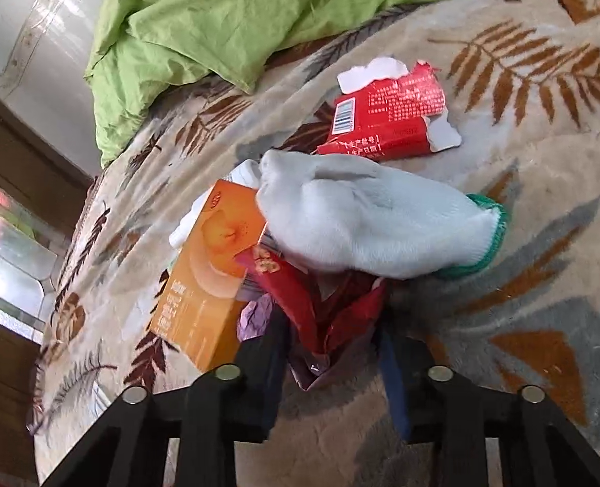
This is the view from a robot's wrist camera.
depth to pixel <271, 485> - 12.1 centimeters
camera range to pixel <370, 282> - 11.5 centimeters
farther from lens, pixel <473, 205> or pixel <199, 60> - pixel <199, 60>
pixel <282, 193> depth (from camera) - 12.1 centimeters
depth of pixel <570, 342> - 8.2 centimeters
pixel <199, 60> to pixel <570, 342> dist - 42.0 centimeters
